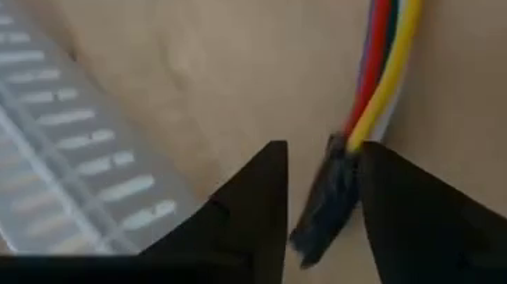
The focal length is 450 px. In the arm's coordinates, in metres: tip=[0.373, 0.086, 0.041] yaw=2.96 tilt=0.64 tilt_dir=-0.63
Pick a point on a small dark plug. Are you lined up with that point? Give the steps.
Small dark plug: at (319, 203)
Spot straight below the gripper: (387, 134)
Error right in the image ≈ -0.017 m
Error up in the image ≈ -0.022 m
Image right, in the arm's axes = (cos(yaw), sin(yaw)) = (cos(2.96), sin(2.96)) = (-0.984, 0.181)
Image up, in the arm's axes = (-sin(yaw), cos(yaw)) = (-0.181, -0.984)
Move = error right · image right + error up · image up = -0.017 · (-0.984, 0.181) + (-0.022) · (-0.181, -0.984) = (0.021, 0.019) m
Goal = tip + move = (0.373, 0.086) + (0.021, 0.019) = (0.394, 0.105) m
Length of the move = √(0.021² + 0.019²) = 0.028 m
Lined up (within 0.02 m)? 0.028 ≥ 0.02, so no
